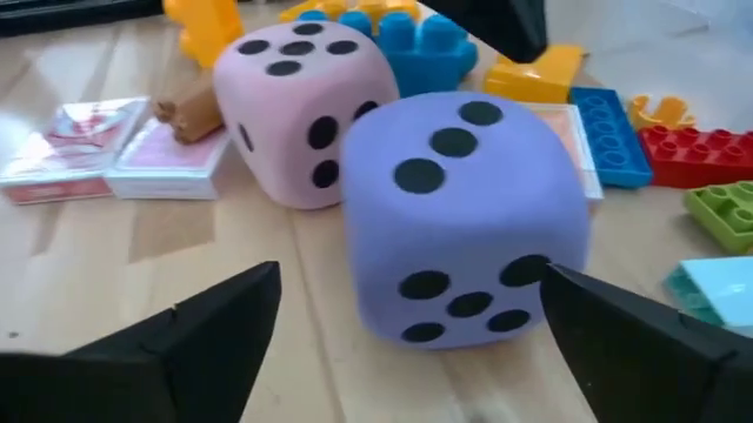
Were both items moved onto the same ray from the camera without changing their distances, which would be the occluded one, the yellow block at (534,82) or the purple die at (466,207)?
Answer:
The yellow block.
Which object has less sideways clearance from the picture's left border, the purple die at (466,207) or the pink die at (304,75)?
Answer:
The pink die.
Copying the photo's arrangement of the pink die at (304,75) and the yellow block at (534,82) onto a shelf, which side would the yellow block at (534,82) occupy, left or right?
Answer:
Right.
Which half, bottom or top, does the yellow block at (534,82) occupy after the frame is given a three-quarter turn anticlockwise?
Answer:
Bottom.
